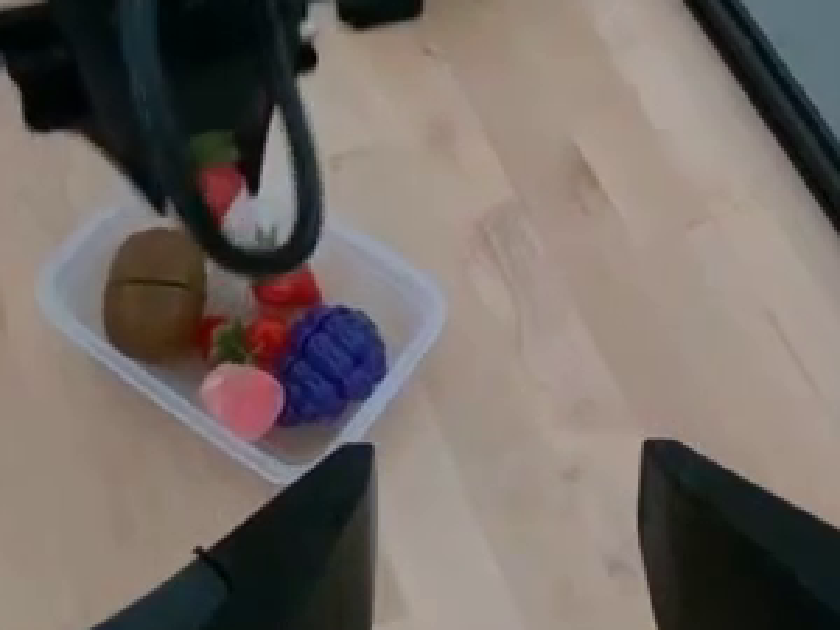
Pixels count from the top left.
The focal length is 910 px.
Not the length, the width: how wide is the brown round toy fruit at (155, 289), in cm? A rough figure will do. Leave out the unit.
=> 5
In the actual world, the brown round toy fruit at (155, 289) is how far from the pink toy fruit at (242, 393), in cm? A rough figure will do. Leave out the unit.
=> 7
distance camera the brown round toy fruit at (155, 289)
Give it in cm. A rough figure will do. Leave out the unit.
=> 43
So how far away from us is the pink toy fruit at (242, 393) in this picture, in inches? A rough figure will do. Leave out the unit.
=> 16
